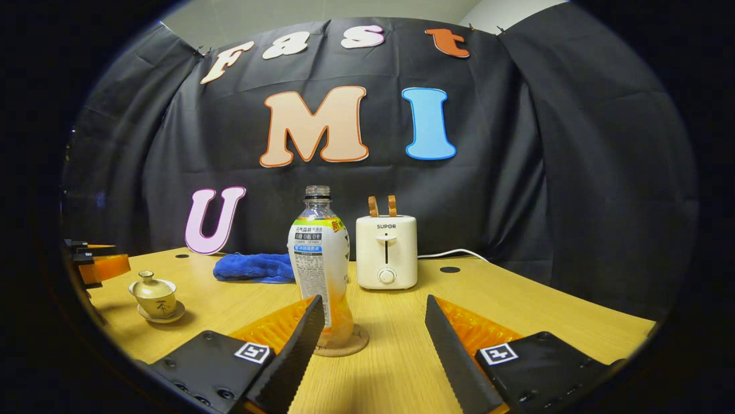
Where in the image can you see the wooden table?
(554,315)

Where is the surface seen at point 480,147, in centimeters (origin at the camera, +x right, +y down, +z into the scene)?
(36.6, -22.3, 61.1)

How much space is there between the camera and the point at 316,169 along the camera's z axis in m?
0.705

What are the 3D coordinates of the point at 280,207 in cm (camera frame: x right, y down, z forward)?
(-30.8, 0.1, 71.9)

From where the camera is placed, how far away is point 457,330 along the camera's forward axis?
0.088 meters

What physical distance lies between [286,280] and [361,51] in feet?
3.270

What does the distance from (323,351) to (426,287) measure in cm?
27.7

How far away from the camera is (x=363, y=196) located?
688 millimetres

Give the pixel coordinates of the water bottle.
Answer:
[318, 262]

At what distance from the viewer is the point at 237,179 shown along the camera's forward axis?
0.739 m

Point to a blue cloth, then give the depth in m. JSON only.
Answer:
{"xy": [253, 266], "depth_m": 0.437}

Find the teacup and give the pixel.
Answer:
[155,297]

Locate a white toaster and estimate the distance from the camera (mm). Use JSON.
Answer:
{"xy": [385, 252], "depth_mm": 399}

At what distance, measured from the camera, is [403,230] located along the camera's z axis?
0.398 meters

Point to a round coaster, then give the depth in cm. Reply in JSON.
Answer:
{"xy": [348, 346], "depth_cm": 20.6}

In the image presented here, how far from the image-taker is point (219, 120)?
2.521ft

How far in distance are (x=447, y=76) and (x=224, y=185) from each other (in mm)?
1007

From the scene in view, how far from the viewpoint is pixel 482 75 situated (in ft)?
2.010

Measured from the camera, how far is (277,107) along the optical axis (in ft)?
2.391

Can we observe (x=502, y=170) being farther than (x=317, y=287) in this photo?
Yes

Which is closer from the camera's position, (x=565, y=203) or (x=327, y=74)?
(x=565, y=203)

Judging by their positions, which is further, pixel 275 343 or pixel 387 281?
pixel 387 281

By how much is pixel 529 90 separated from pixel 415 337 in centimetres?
94.1
